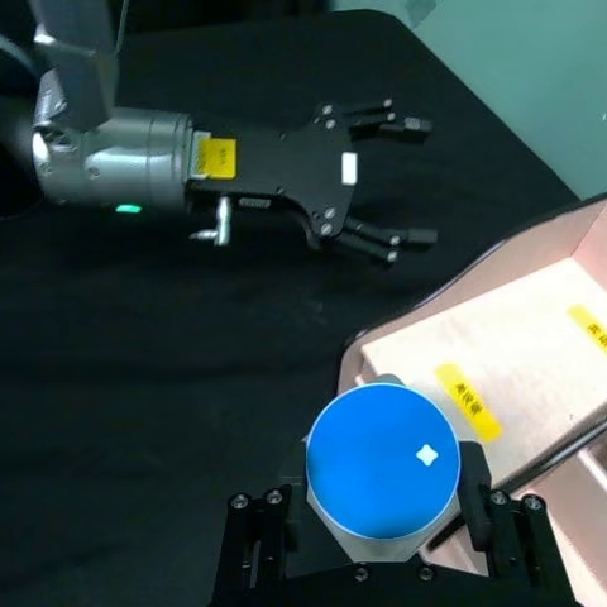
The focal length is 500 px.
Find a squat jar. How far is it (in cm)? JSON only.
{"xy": [382, 469], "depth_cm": 15.3}
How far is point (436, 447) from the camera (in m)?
0.155
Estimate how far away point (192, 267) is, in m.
0.418
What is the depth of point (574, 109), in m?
0.506
